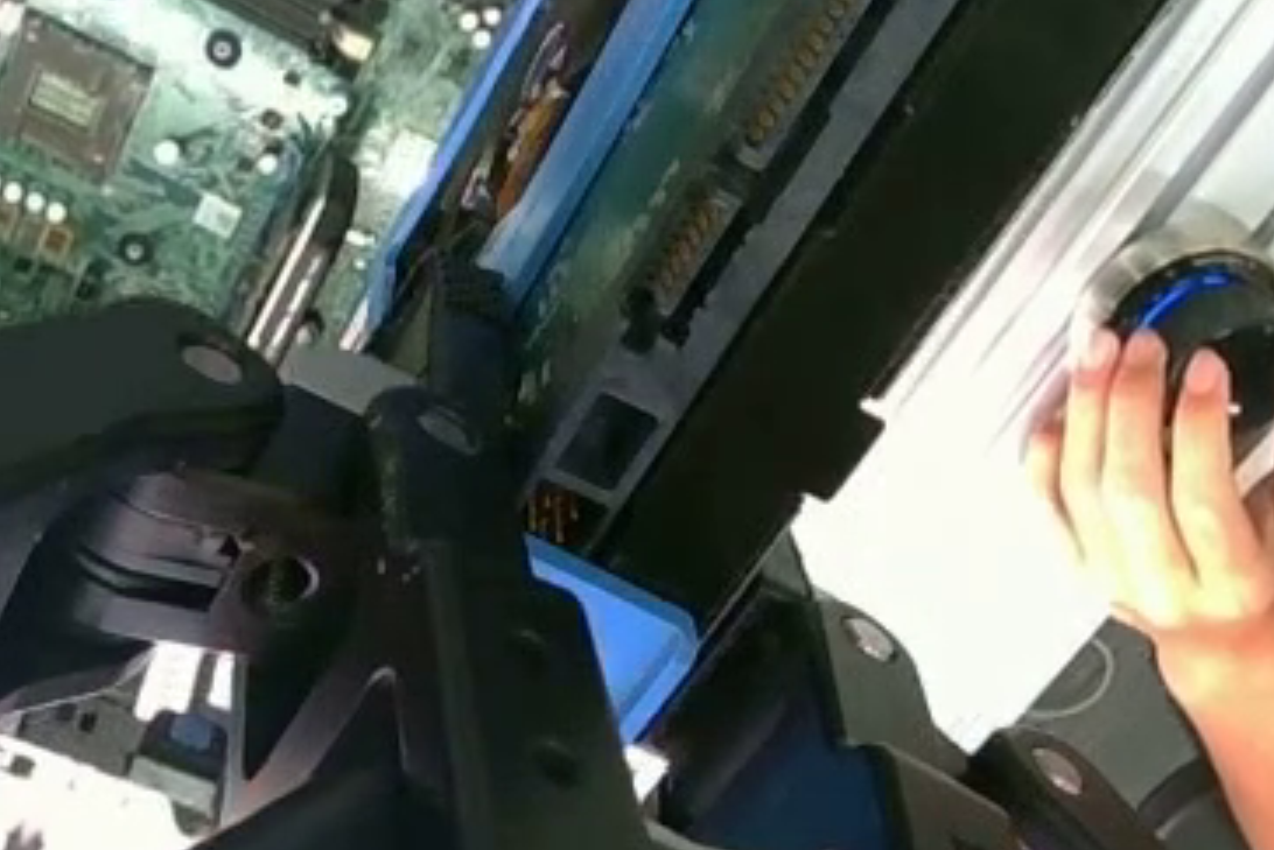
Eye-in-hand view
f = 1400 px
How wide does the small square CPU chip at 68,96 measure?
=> 0.041 meters
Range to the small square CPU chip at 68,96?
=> 0.435 meters
